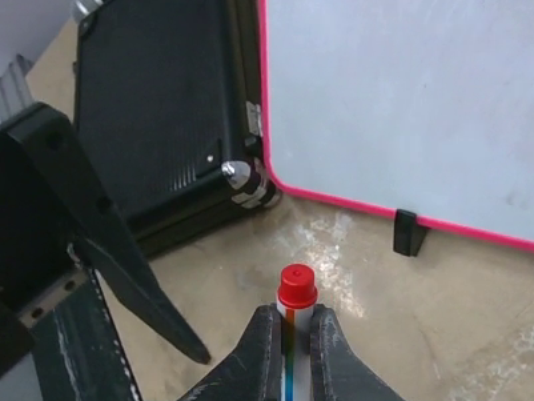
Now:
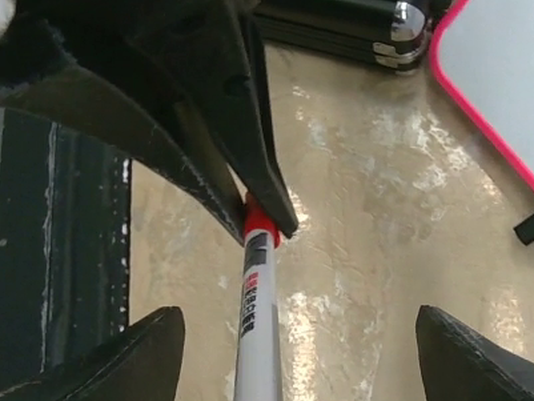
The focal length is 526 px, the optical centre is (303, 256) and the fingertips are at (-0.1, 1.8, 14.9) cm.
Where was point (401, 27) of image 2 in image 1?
[235, 178]
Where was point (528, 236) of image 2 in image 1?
[404, 248]
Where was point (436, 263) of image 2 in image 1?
[367, 311]
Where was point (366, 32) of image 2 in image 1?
[220, 196]
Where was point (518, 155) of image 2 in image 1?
[361, 201]
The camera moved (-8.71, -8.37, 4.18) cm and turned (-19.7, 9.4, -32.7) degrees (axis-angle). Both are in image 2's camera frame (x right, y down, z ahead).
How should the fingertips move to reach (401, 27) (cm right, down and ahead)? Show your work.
Same point in image 1: (235, 178)
Lens distortion: small
With the camera's turn undone = (235, 178) rotated by (19.7, -9.4, 32.7) degrees = (253, -77)
Shift in x = 253 - 401 = -148 px
Pixels from centre = 253 - 303 = -50 px
Depth = (focal length · move right - pixels from centre · move ahead) / shift = (526 · (-8.71) - (-50) · 4.18) / (-148) = (-4581.46 - (-209)) / (-148) = -4372.46 / (-148) = 29.5 cm
Right of the camera = (x - centre x) · depth / focal length = (401 - 303) · 29.5 / 526 = 5.5 cm
Down from the camera = (y - centre y) · depth / focal length = (27 - 256) · 29.5 / 526 = -12.8 cm
Offset = (right, down, depth) - fingertips = (5.5, -12.8, 29.5) - (-0.1, 1.8, 14.9) = (5.6, -14.6, 14.6) cm
Between the fingers? no
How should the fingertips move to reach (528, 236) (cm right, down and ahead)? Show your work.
Same point in image 1: (404, 248)
Lens distortion: small
With the camera's turn undone = (404, 248) rotated by (19.7, -9.4, 32.7) degrees = (363, 106)
Shift in x = 363 - 528 = -165 px
Pixels from centre = 363 - 303 = 60 px
Depth = (focal length · move right - pixels from centre · move ahead) / shift = (526 · (-8.71) - 60 · 4.18) / (-165) = (-4581.46 - 250.8) / (-165) = -4832.26 / (-165) = 29.3 cm
Right of the camera = (x - centre x) · depth / focal length = (528 - 303) · 29.3 / 526 = 12.5 cm
Down from the camera = (y - centre y) · depth / focal length = (236 - 256) · 29.3 / 526 = -1.1 cm
Offset = (right, down, depth) - fingertips = (12.5, -1.1, 29.3) - (-0.1, 1.8, 14.9) = (12.6, -2.9, 14.4) cm
Between the fingers? no
